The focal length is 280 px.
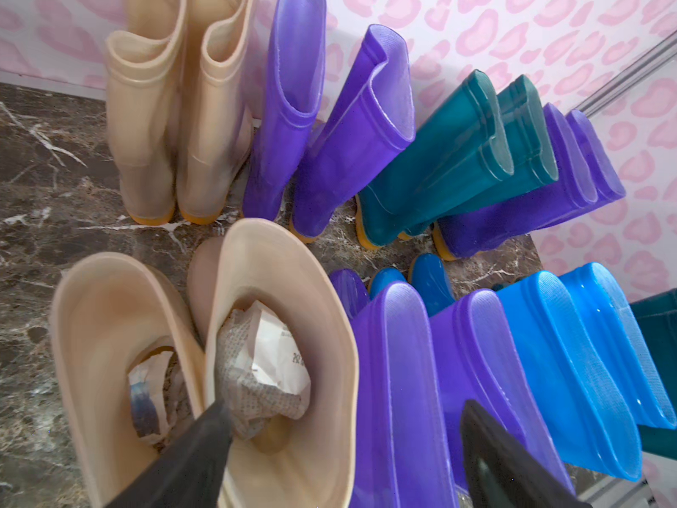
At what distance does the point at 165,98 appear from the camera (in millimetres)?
227

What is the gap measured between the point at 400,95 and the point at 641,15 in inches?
23.77

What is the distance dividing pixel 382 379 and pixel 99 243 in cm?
40.2

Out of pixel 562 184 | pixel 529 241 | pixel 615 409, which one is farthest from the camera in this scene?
pixel 529 241

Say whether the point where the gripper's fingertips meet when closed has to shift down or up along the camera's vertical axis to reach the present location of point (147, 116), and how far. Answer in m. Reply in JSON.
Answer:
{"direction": "up", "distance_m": 0.151}

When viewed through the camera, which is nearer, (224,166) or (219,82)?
(219,82)

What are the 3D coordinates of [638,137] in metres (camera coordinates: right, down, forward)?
(0.670, -0.244, 0.619)

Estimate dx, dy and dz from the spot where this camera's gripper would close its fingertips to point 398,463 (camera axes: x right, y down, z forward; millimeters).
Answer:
(33, 63, 69)

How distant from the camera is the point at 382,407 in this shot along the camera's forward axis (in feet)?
0.567

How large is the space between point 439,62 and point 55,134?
2.048 ft

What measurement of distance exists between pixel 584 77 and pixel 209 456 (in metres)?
0.894

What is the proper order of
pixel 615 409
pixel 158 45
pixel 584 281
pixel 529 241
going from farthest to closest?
pixel 529 241 > pixel 584 281 > pixel 615 409 > pixel 158 45

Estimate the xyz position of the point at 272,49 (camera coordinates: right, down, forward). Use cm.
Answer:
(-5.3, -15.6, 23.2)

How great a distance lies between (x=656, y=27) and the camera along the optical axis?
0.533 m

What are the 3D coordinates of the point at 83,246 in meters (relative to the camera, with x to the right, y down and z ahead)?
(-0.324, -0.009, 0.367)

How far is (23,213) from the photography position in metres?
0.355

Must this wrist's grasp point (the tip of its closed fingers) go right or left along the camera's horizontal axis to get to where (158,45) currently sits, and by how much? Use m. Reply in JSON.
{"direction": "left", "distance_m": 0.129}

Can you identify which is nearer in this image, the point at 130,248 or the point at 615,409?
the point at 615,409

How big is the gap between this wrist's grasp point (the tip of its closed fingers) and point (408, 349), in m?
0.107

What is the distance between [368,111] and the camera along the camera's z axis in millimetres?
266

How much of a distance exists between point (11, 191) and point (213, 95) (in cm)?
33.7

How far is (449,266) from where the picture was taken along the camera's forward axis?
1.987 ft

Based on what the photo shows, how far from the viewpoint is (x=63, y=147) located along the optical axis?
39.8cm

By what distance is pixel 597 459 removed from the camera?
0.745ft

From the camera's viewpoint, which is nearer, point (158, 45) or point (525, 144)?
point (158, 45)

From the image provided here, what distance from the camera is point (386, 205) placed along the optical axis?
0.473 metres

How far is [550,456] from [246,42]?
378 mm
